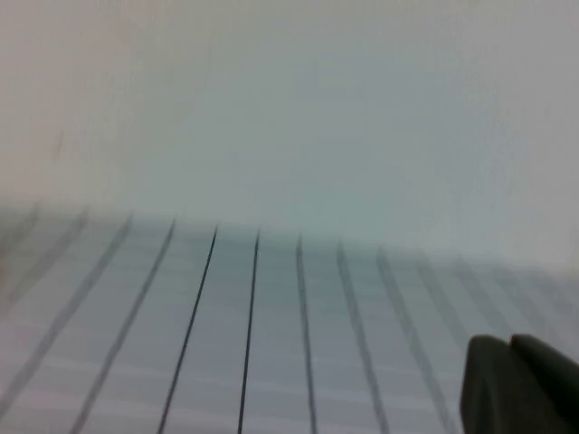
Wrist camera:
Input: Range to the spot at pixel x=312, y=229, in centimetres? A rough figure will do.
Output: 67 cm
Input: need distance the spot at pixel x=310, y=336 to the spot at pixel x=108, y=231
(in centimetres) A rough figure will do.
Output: 27 cm
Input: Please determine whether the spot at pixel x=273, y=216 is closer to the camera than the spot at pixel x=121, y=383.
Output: No
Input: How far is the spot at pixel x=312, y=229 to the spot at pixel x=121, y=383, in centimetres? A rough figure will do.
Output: 33 cm
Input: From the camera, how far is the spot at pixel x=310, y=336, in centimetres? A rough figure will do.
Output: 50 cm
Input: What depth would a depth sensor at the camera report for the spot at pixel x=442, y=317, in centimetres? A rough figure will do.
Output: 58 cm
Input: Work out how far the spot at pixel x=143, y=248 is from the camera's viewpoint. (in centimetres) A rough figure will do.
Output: 60 cm
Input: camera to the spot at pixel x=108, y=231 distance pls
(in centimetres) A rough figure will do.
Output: 62 cm
